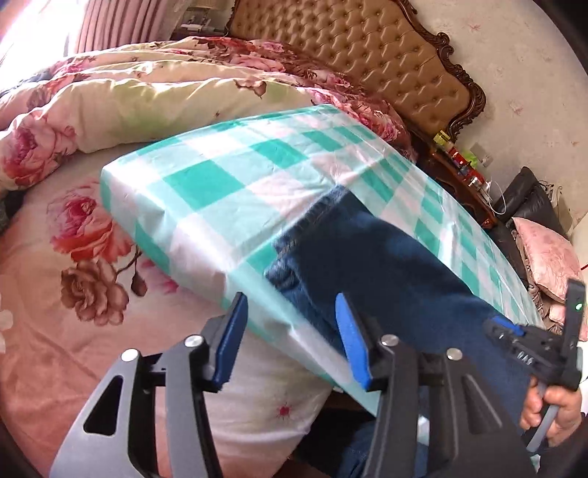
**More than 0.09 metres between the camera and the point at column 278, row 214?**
Yes.

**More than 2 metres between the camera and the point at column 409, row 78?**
No.

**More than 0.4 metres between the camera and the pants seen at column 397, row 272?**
No.

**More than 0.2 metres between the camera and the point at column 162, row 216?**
No.

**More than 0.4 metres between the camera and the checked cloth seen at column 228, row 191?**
No.

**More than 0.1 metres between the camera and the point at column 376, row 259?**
Yes.

